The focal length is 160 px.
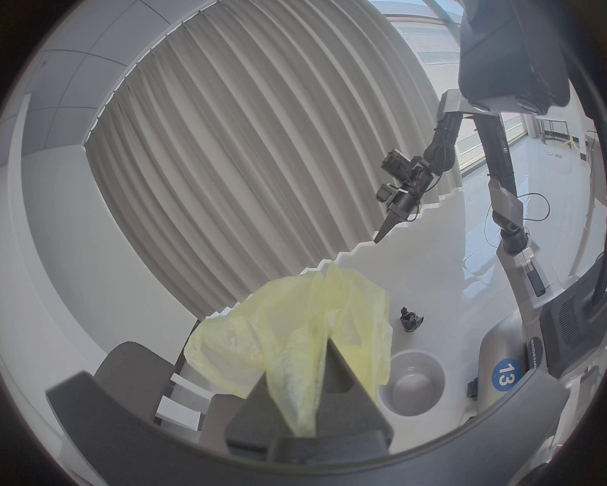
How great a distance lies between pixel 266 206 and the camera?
4.441 feet

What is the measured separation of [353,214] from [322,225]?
277 mm

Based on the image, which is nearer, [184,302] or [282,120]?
[282,120]

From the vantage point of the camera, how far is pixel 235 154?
1.138 m

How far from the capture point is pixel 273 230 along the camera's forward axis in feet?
4.733

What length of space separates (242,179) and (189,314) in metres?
1.758

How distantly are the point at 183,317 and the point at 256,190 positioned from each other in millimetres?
1729

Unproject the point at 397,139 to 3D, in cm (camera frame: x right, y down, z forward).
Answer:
(73.5, -81.6, 103.8)

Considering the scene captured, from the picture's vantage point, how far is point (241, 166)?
1187 mm

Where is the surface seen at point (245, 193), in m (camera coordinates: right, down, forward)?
(-0.478, -0.409, 1.277)

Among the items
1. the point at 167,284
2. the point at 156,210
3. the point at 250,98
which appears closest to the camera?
the point at 250,98

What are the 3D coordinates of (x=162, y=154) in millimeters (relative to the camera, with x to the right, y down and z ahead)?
(-1251, -793, 1057)

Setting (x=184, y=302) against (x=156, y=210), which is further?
(x=184, y=302)

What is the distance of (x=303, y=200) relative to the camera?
1.295 meters

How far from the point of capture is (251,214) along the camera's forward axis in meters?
1.321

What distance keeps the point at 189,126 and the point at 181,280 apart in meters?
1.559

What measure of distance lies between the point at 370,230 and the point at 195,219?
1.581 meters

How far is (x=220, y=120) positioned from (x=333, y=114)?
2.753ft

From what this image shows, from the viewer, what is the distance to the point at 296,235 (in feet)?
4.647

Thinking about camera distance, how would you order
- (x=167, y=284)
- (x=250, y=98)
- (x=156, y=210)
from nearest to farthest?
(x=250, y=98) < (x=156, y=210) < (x=167, y=284)

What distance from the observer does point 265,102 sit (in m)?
0.939

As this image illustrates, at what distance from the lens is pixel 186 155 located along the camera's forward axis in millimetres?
1072

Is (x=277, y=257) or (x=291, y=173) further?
(x=277, y=257)
